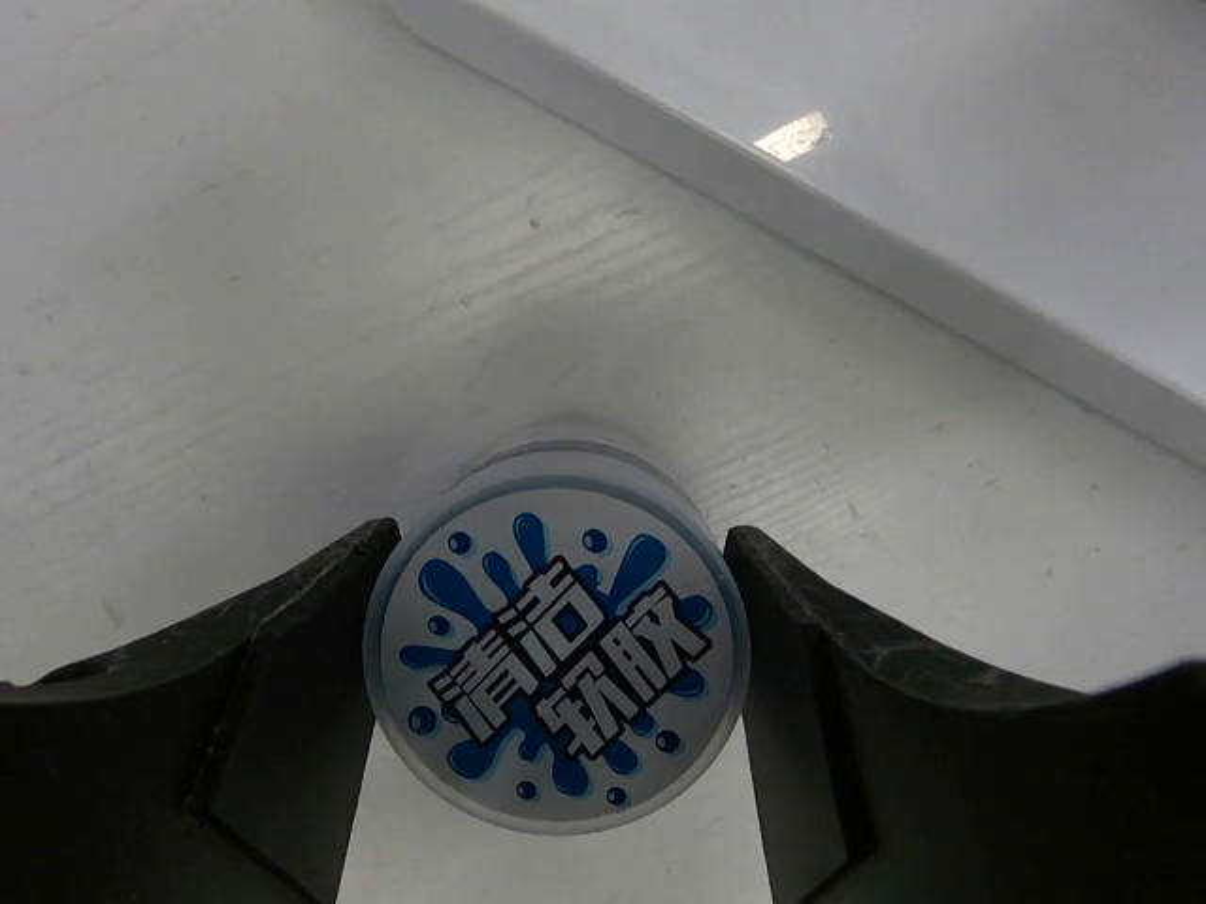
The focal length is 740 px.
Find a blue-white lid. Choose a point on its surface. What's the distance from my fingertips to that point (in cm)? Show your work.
Where the fingertips would meet: pixel (562, 542), depth ≈ 14.9 cm
Blue-white lid: pixel (558, 645), depth ≈ 12.0 cm
Forward = object depth - fingertip depth = 12.0 - 14.9 = -2.9 cm
Right of the fingertips ≈ 0.0 cm
Down from the fingertips ≈ 1.3 cm
Total distance = sqrt(forward^2 + right^2 + down^2) = sqrt((-2.9)^2 + 0.0^2 + 1.3^2) = 3.2 cm
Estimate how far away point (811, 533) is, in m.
0.193
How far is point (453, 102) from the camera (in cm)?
17.1
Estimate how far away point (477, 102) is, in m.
0.172
